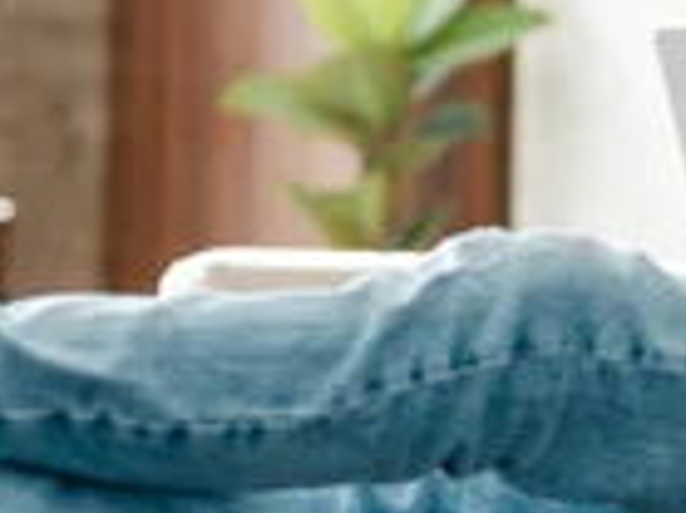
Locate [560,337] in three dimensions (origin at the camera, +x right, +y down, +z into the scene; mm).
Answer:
(106, 40, 1718)

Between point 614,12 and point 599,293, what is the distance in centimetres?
339

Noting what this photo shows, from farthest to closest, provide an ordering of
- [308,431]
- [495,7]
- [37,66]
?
[37,66] > [495,7] > [308,431]

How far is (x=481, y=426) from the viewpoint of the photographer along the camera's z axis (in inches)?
67.8

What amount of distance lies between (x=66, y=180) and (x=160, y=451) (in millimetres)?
5138

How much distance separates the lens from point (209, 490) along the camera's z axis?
5.72 ft

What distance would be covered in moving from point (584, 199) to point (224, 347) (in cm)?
357

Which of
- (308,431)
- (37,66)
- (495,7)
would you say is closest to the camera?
(308,431)

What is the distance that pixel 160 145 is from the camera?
661 centimetres

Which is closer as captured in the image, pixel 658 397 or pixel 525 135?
pixel 658 397

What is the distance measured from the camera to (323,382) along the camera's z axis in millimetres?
1675

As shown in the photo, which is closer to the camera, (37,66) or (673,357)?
(673,357)

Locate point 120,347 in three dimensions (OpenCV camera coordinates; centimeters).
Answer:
(-10, 4, 167)

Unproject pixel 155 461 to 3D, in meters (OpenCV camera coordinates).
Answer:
(-0.09, 0.10, 1.68)

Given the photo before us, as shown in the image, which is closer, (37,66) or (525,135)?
(525,135)

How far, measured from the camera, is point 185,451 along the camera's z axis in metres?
1.67

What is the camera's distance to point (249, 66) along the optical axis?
6134 millimetres

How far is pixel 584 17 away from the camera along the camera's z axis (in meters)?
5.23

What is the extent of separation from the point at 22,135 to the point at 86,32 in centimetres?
24

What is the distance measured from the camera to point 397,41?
5221 mm

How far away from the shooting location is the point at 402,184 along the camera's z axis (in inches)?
221

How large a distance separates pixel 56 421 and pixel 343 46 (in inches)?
145

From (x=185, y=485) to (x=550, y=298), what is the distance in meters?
0.20
